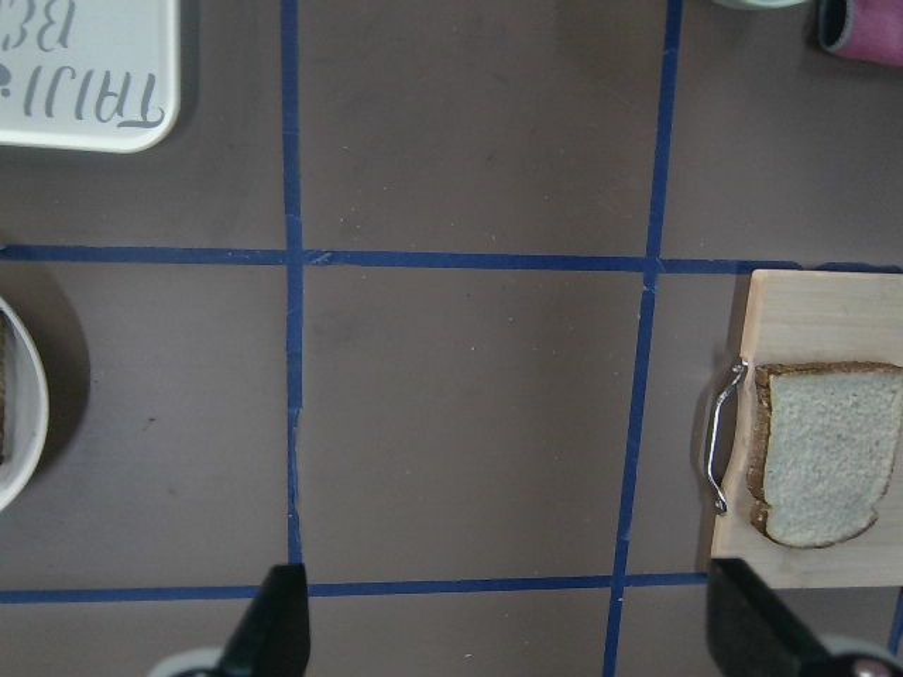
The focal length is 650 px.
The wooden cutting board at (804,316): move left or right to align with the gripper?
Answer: Left.
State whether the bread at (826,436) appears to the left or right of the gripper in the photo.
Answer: Right.
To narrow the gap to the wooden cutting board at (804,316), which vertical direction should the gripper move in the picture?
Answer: Up.
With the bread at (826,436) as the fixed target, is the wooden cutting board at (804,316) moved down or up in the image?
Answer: Down.
